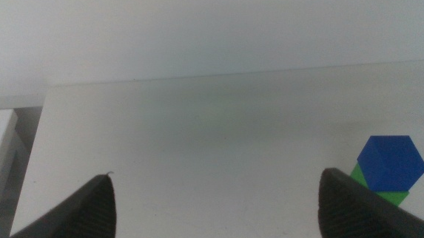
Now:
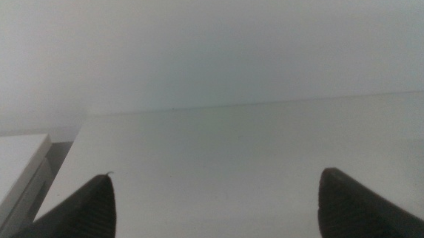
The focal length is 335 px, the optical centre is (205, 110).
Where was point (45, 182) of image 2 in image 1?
[17, 156]
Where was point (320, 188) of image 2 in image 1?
on the gripper
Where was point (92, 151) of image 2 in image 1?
[60, 131]
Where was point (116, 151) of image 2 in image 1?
[83, 131]
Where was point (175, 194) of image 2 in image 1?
[139, 179]
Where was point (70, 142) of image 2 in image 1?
[33, 109]
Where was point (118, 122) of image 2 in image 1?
[81, 94]
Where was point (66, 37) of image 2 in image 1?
[17, 16]
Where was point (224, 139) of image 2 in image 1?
[182, 117]
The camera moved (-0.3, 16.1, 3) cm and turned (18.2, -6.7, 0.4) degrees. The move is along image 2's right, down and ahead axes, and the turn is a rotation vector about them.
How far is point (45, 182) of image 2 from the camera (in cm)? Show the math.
Same point in image 1: (17, 156)
Lens distortion: small
Without the rotation = (17, 156) rotated by (-18.2, 6.7, -0.4) degrees = (51, 268)
Shift in y = 268 - 182 = 86 px
Pixels from centre = 268 - 110 = 158 px
Depth = (focal length * move down - pixels from centre * move ahead) / shift = (335 * 16.1 - 158 * 3) / 86 = (5393.5 - 474) / 86 = 4919.5 / 86 = 57.2 cm
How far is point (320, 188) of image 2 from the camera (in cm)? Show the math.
Same point in image 1: it moves with the camera, so can't triangulate
Depth by eye: about 11.7 cm
